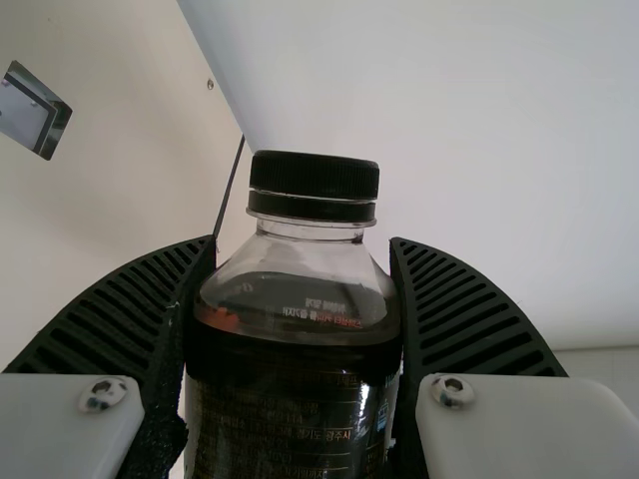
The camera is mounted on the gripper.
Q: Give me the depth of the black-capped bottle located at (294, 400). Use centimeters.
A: Roughly 8.8cm.
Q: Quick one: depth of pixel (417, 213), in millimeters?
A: Close to 777mm.
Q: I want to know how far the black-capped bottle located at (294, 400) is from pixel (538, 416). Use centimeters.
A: That's roughly 4.9cm.
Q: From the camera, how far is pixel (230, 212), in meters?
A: It's about 0.688m away.
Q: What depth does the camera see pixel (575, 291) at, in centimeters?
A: Maybe 92.2cm.
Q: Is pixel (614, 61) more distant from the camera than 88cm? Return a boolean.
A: false
